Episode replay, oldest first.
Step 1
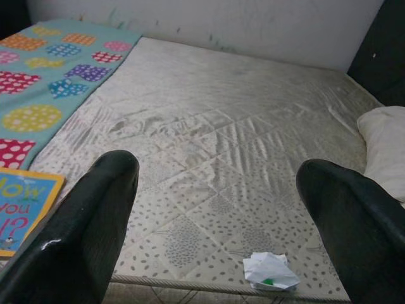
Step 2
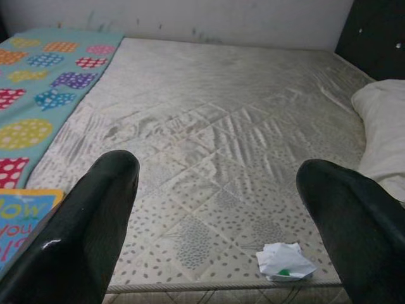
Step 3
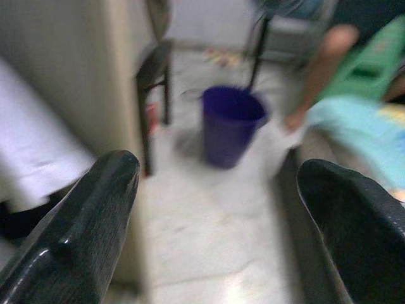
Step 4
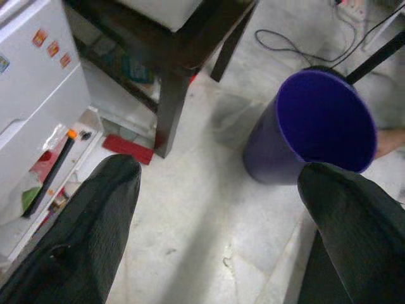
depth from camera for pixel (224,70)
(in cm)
89.7 cm.
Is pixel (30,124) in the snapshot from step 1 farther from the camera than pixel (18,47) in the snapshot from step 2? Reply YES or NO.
NO.
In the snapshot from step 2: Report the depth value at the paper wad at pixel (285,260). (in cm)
43.5 cm.
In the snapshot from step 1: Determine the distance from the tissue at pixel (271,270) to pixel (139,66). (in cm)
99.2 cm.
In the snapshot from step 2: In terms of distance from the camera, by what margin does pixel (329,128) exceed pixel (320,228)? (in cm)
78.1 cm.
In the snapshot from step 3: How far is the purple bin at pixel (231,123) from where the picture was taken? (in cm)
95.0 cm.
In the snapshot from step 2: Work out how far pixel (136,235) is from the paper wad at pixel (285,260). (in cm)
27.1 cm.
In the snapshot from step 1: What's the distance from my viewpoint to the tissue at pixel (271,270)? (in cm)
43.4 cm.
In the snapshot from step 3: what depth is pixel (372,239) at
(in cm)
6.4 cm.
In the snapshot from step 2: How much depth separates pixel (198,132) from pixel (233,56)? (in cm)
60.6 cm.
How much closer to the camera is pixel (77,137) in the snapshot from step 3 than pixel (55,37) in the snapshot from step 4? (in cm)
8.0 cm.
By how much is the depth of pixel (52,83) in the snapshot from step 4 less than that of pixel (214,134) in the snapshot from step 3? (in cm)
60.0 cm.
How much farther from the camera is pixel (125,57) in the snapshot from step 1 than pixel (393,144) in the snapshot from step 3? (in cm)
45.8 cm.
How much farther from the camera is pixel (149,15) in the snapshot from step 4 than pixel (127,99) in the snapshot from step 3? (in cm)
11.6 cm.
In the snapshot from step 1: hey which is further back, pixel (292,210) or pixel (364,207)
Pixel (292,210).
